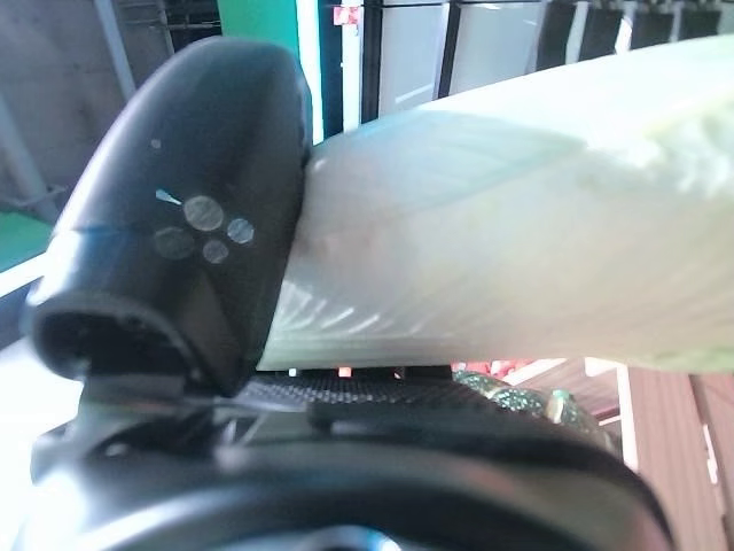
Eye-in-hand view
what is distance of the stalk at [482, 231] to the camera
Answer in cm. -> 7.6 centimeters
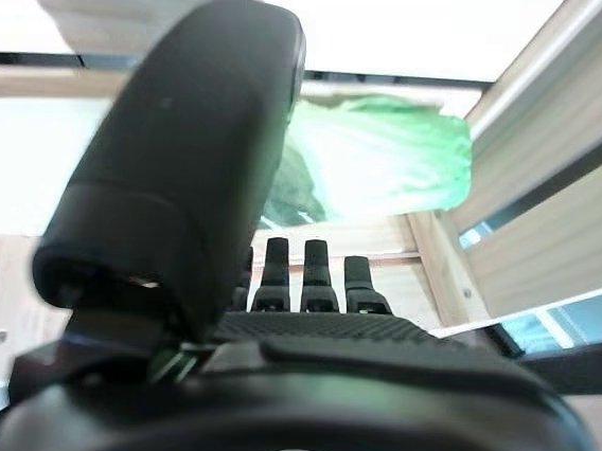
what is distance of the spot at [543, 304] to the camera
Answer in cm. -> 22.8 centimeters
